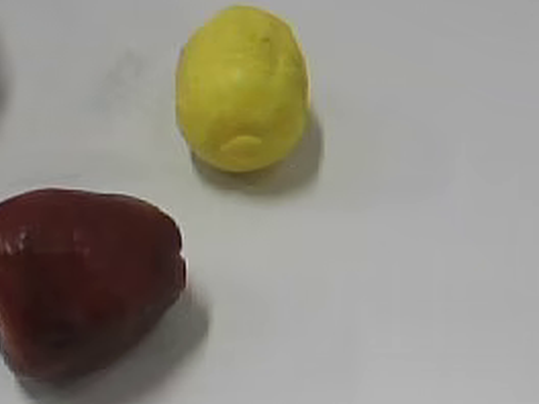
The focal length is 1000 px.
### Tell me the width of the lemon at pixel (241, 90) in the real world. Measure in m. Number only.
0.06

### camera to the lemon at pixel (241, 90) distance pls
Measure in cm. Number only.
43

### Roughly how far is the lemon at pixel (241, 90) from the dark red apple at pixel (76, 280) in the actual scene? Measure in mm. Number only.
126

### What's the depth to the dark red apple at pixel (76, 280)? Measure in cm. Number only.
36

